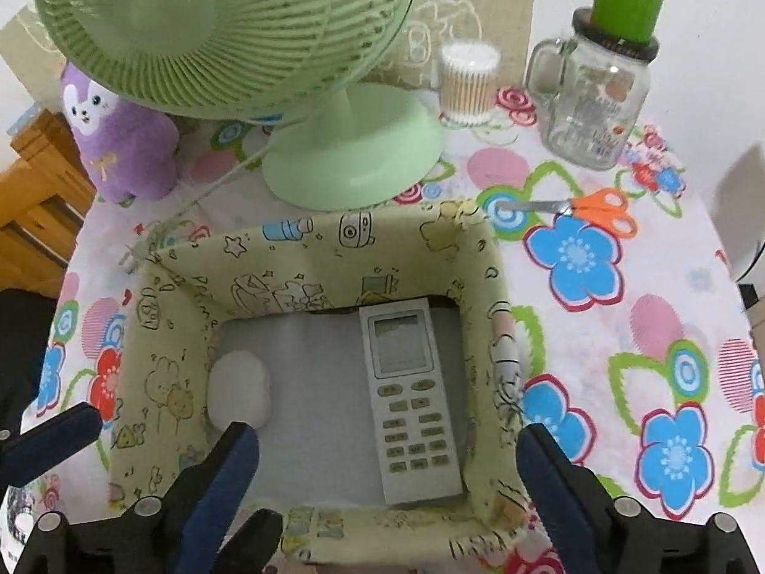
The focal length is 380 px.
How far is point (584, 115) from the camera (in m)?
0.24
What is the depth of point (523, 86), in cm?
35.4
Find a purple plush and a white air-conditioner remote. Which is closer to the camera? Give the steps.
Purple plush: pixel (126, 142), depth ≈ 27.6 cm
White air-conditioner remote: pixel (414, 438), depth ≈ 20.4 cm
Comparison: 20.4 < 27.6
Closer to the camera: white air-conditioner remote
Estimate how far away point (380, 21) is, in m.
0.14
